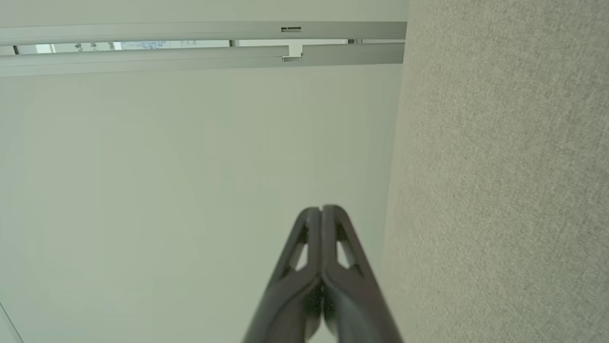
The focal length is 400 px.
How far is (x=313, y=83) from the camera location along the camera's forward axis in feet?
2.436

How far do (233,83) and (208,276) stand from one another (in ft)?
1.491

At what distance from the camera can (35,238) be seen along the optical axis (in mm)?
829

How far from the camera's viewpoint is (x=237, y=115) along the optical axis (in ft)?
2.470

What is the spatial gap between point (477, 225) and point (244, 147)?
22.70 inches

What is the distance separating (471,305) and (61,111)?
73.0 cm

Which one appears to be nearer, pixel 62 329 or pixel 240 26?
pixel 240 26

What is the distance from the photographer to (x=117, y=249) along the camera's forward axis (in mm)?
859

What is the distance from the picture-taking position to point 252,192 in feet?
2.734

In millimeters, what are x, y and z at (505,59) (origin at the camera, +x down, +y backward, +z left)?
(-62, -222, -111)

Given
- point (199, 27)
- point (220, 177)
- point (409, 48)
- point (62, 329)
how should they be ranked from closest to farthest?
point (409, 48)
point (199, 27)
point (220, 177)
point (62, 329)

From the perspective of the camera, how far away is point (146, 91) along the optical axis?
70.9 cm

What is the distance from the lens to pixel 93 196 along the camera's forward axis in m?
0.795

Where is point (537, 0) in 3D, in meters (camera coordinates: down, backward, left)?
(-0.083, -0.194, -0.113)

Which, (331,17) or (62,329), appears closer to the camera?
(331,17)

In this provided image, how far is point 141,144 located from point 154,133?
0.116 feet

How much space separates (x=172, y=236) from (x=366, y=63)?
0.535 meters

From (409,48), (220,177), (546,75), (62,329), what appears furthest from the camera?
(62,329)

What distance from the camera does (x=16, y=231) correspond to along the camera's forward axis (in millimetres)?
818

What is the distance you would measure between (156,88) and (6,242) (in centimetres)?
48.4

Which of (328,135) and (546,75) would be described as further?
(328,135)

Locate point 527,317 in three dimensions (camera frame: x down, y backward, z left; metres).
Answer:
(0.080, -0.214, -0.122)

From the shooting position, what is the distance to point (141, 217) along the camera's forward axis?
32.64 inches
